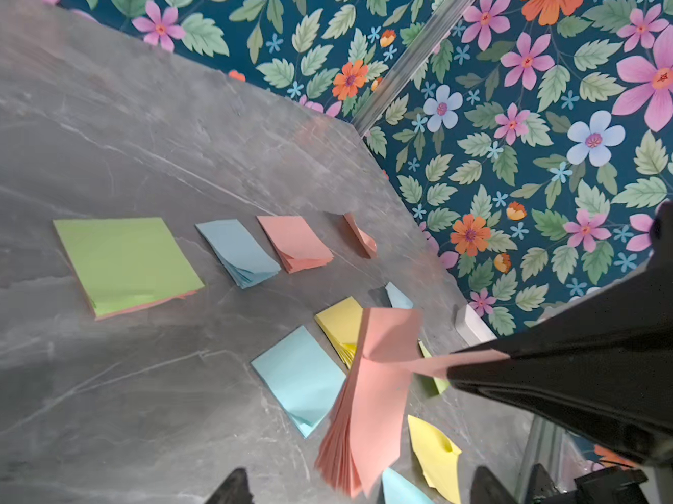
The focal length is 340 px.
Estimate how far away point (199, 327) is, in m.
0.278
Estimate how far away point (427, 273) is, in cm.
66.9
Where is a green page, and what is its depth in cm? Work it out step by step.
Position in the image: (129, 263)
Edge pixels: (78, 277), (171, 234)
Size in the image = √((171 - 78)² + (277 - 234)²) = 102 px
True size ≈ 7.7 cm
Distance from the camera = focal length × true size / size in the image = 340 × 7.7 / 102 = 25.7 cm
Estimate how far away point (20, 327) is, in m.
0.199
